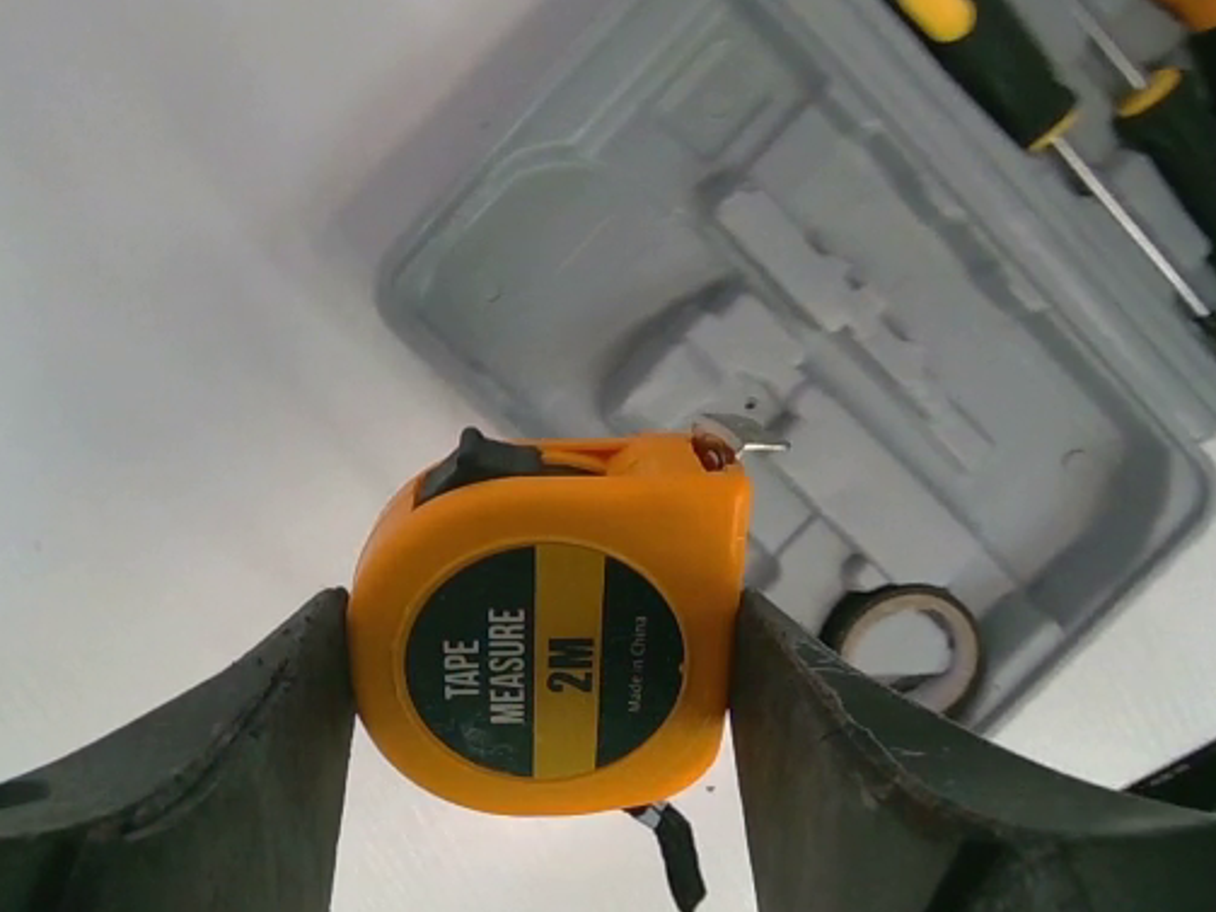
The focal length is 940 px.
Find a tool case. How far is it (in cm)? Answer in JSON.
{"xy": [753, 211], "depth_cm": 23.0}
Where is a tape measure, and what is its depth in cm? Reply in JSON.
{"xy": [542, 610], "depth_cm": 13.3}
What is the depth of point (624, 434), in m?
0.245
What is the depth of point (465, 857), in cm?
27.8
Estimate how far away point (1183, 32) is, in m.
0.232
